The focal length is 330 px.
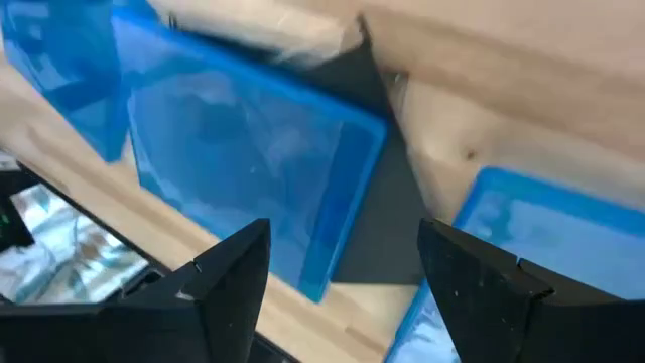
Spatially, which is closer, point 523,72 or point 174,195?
point 523,72

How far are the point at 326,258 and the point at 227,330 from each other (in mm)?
135

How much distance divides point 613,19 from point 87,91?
342mm

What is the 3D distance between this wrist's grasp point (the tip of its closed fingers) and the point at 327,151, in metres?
0.064

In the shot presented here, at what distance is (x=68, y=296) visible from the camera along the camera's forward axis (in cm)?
241.8

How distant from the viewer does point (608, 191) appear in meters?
0.126

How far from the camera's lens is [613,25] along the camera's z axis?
104 mm

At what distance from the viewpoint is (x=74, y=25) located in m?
0.248

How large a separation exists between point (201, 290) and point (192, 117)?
15.2 centimetres

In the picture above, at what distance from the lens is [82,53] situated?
259mm

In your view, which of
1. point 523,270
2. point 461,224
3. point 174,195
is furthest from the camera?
point 174,195

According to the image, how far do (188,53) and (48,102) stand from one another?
0.228m

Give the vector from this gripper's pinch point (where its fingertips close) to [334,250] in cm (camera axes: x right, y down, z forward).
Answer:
(-0.3, 2.2, 8.7)

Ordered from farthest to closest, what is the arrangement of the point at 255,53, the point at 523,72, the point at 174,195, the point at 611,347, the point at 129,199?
the point at 129,199, the point at 174,195, the point at 255,53, the point at 523,72, the point at 611,347

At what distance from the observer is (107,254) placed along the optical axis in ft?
9.137

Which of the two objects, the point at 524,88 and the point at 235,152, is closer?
the point at 524,88

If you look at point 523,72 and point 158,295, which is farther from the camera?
point 523,72

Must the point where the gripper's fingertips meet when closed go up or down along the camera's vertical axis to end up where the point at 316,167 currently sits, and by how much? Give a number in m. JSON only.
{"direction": "up", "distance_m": 0.026}

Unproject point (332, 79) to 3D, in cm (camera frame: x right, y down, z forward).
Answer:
(0.5, -5.0, 16.0)

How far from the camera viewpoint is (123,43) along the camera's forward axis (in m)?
0.188

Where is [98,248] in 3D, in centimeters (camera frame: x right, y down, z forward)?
(-189.5, 56.7, 277.6)

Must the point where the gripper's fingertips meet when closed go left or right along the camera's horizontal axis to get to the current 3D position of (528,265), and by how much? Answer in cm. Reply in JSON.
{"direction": "right", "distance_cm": 3.5}

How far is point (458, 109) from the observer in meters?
0.139

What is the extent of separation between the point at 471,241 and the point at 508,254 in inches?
0.39

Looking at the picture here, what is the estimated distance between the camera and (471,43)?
12.6 cm

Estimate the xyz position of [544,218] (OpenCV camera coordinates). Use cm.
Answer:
(9.1, 1.5, 13.3)

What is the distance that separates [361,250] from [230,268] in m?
0.144
